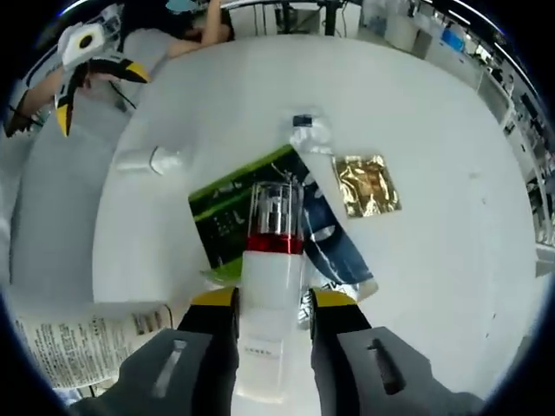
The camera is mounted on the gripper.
The camera sees the spot at (x=367, y=95) at a depth of 8.3 inches.
The camera sees the spot at (x=166, y=276) at a depth of 5.9 inches.
The camera sees the spot at (x=192, y=126) at a depth of 8.2 inches.
